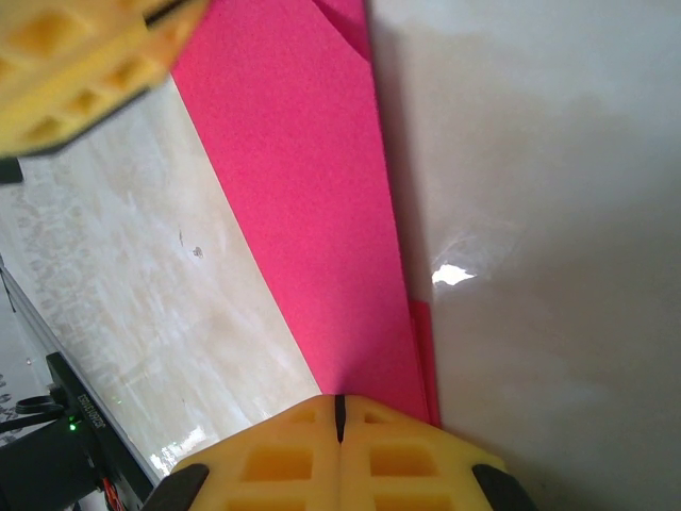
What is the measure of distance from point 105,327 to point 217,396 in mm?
120

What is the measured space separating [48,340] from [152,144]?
1.225 ft

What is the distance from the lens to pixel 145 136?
126mm

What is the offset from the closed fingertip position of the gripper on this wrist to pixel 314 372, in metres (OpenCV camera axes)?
(-0.007, -0.009, 0.004)

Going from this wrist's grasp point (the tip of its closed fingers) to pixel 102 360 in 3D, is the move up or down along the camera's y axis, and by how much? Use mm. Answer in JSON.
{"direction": "down", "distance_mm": 28}

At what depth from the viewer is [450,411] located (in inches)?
2.93

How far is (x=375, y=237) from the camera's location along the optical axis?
2.78 inches

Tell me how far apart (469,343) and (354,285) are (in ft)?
0.07

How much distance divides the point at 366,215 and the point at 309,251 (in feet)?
0.06

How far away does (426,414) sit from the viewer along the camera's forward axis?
7.6 centimetres

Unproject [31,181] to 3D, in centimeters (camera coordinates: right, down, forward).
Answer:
(-18.8, -4.8, 25.1)

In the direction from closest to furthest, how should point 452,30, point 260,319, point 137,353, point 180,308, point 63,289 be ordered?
point 452,30 < point 260,319 < point 180,308 < point 137,353 < point 63,289

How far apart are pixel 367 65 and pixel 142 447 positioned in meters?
0.27

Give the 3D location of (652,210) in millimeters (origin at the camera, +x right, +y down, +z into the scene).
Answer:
(34, -5, 45)

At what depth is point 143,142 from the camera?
128 millimetres

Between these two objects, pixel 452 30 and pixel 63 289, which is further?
pixel 63 289

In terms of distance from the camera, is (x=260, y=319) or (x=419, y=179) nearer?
(x=419, y=179)

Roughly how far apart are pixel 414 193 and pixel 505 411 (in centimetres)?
3.8

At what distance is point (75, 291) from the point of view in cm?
25.7

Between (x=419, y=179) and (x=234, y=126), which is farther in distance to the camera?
(x=234, y=126)

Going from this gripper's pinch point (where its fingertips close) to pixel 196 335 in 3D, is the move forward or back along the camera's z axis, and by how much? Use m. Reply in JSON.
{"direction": "forward", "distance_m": 0.050}

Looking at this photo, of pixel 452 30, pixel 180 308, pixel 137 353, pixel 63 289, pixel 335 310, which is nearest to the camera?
pixel 452 30

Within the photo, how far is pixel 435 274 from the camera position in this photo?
0.223 feet

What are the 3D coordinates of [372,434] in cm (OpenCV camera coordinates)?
(0.6, 3.0, 7.2)

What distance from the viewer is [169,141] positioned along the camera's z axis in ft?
0.38

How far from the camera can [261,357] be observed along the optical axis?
116 mm

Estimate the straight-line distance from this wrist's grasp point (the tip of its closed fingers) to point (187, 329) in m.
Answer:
0.08
